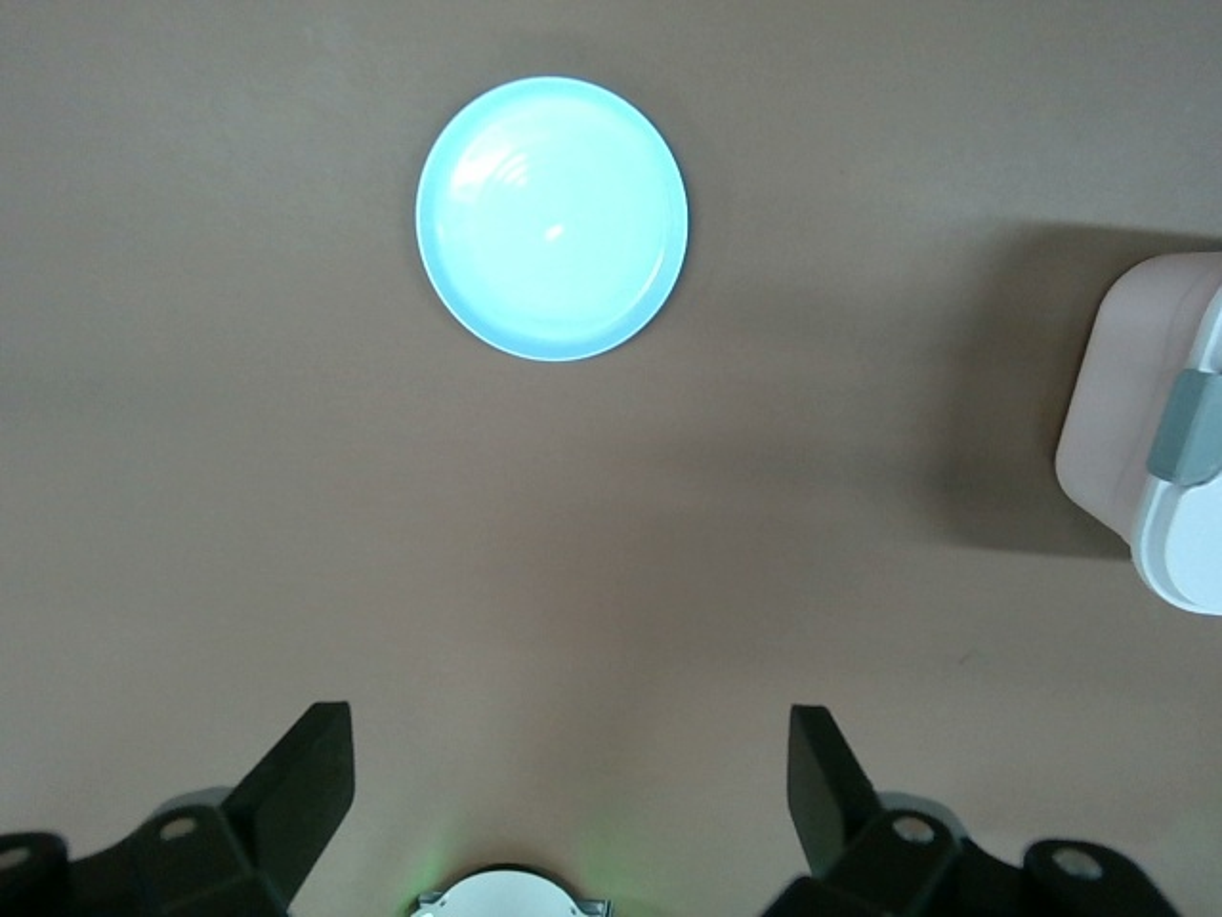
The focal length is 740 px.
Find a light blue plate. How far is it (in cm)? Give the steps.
Position in the image: (548, 201)
Edges: (551, 77), (551, 360)
Apparent span = 360 - 77 = 283 px
True span ≈ 18.6 cm
Distance = focal length × true span / apparent span = 740 × 18.6 / 283 = 48.6 cm
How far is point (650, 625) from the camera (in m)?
0.623
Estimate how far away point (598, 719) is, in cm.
65.1
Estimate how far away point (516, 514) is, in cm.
58.9
